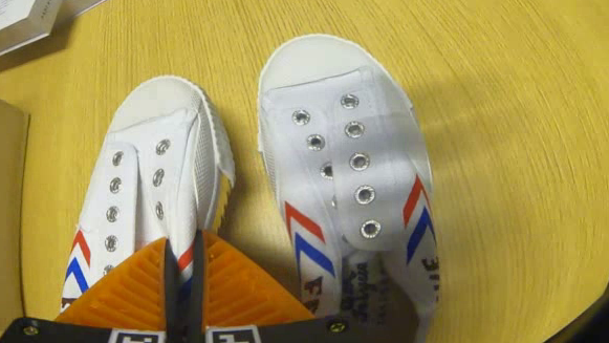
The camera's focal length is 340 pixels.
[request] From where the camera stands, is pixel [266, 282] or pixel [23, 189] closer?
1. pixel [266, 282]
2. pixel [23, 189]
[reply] 1
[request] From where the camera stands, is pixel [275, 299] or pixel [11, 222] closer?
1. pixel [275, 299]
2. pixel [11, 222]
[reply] 1
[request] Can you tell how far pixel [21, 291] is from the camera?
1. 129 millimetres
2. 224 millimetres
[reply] 2
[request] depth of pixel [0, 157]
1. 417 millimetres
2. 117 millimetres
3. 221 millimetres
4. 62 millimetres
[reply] 3
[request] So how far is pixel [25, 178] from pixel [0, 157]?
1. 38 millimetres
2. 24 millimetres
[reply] 1
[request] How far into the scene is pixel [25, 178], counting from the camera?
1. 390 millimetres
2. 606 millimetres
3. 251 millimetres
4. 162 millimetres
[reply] 3
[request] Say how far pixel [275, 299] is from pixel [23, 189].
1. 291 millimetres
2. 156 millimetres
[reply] 1
